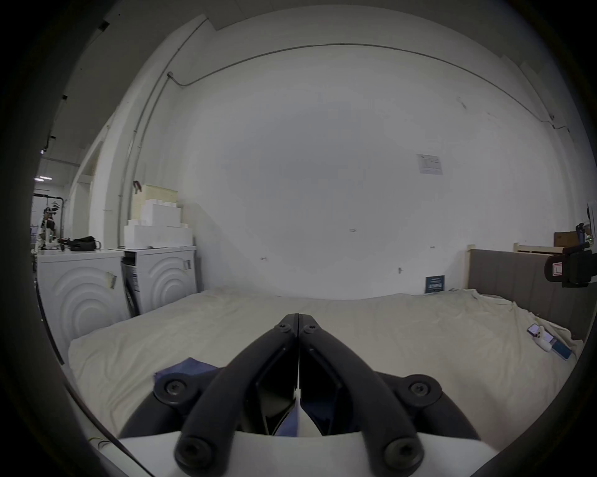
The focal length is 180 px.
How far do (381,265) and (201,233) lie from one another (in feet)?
4.923

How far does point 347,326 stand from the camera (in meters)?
0.714

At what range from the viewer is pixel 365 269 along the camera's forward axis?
1.150 m

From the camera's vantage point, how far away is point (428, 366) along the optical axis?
1.145 feet

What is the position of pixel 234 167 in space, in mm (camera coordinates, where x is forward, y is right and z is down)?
(1357, -551, -608)

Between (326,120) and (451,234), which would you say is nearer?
(451,234)

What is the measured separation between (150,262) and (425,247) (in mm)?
1861

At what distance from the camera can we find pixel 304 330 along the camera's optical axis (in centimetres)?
8.8

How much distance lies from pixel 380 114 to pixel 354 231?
1.013 m

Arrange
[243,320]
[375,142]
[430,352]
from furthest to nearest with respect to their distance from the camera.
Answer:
[375,142] > [243,320] > [430,352]

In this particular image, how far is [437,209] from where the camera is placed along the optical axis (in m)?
1.038

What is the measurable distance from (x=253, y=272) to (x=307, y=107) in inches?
56.98

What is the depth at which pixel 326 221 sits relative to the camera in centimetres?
120.8

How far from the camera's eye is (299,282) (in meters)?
1.241

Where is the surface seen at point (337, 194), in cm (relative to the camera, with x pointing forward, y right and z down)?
(119.2, 27.2, -31.1)

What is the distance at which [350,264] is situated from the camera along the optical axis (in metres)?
1.171

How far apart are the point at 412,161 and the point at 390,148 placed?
200mm

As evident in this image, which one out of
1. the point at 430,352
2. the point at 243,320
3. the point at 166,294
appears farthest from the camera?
the point at 166,294

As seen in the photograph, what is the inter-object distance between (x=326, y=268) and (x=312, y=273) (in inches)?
4.16

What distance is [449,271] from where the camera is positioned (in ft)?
3.313

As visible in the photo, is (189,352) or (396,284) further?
(396,284)

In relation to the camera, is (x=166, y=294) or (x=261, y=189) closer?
(x=166, y=294)

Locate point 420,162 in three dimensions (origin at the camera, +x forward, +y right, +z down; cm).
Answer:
(105.8, 92.8, -59.0)
